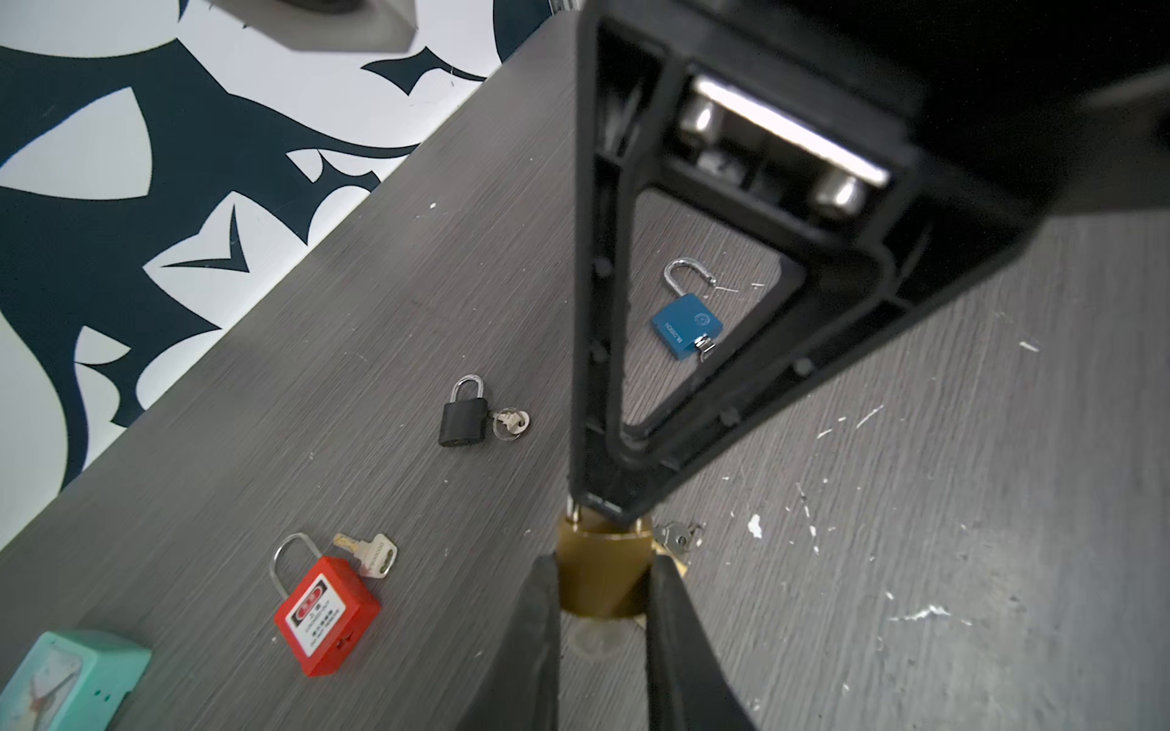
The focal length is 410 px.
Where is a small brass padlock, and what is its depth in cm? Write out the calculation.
Location: (602, 579)
Opposite edges: (594, 619), (612, 524)
Size in the image = sqrt((612 - 594)^2 + (619 - 524)^2) = 97 px
True size: about 2.1 cm
Depth = focal length * true size / size in the image = 410 * 2.1 / 97 = 8.9 cm
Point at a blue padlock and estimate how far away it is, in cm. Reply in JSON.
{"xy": [687, 326], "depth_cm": 28.1}
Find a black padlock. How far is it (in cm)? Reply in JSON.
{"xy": [464, 421], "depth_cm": 28.8}
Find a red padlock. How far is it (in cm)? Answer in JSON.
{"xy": [326, 611], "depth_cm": 23.4}
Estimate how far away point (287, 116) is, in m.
0.448
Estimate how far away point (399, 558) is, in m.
0.261
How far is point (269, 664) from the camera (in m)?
0.247
